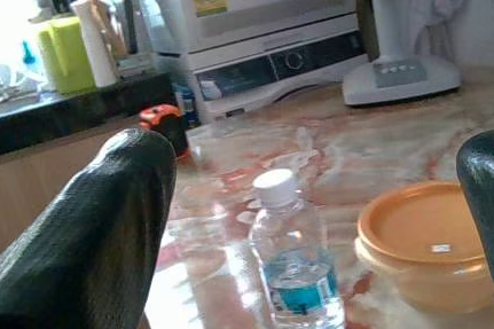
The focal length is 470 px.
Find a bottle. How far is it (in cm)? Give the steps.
Location: (287, 236)
Endpoints: (262, 271), (329, 252)
Size in the image = √((329 − 262)² + (271 − 252)²) = 70 px
Real size ≈ 5.2 cm
Distance from the camera = focal length × real size / size in the image = 470 × 5.2 / 70 = 34.9 cm
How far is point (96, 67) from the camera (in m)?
1.216
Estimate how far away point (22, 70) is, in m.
1.495
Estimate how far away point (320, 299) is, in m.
0.339
